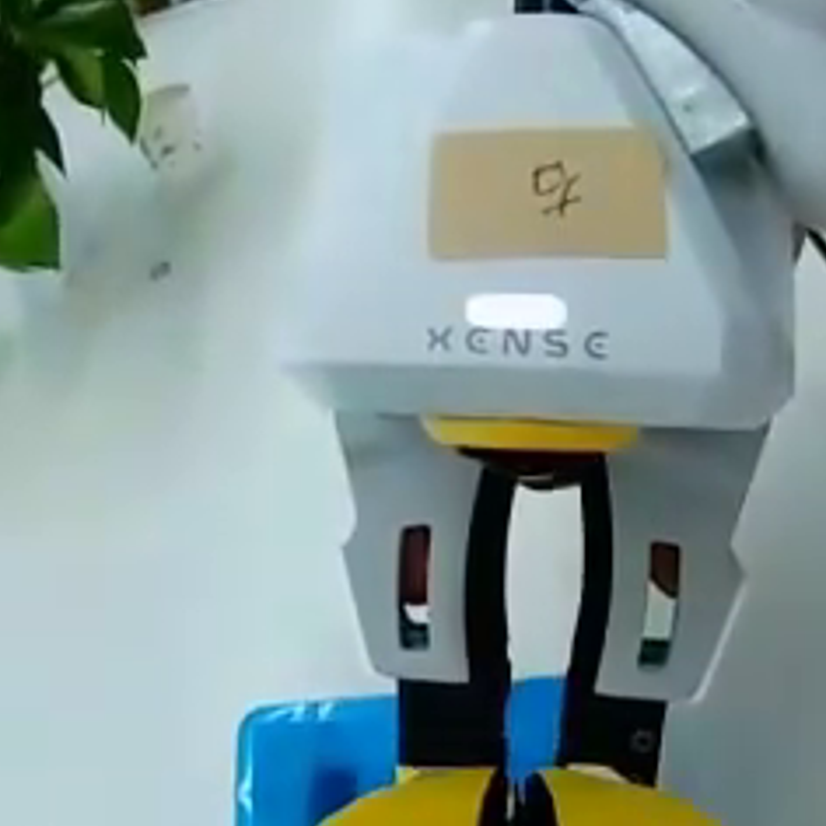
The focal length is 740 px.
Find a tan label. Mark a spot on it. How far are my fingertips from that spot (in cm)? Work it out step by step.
Where the fingertips would meet: pixel (535, 785), depth ≈ 11.6 cm
Tan label: pixel (509, 190), depth ≈ 7.9 cm
Forward = object depth - fingertip depth = 7.9 - 11.6 = -3.7 cm
Right of the fingertips ≈ -0.4 cm
Down from the fingertips ≈ -8.6 cm
Straight-line distance = √(forward² + right² + down²) = √((-3.7)² + (-0.4)² + (-8.6)²) = 9.4 cm
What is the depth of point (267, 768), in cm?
21.4
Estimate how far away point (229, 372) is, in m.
0.42
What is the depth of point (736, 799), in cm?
23.4
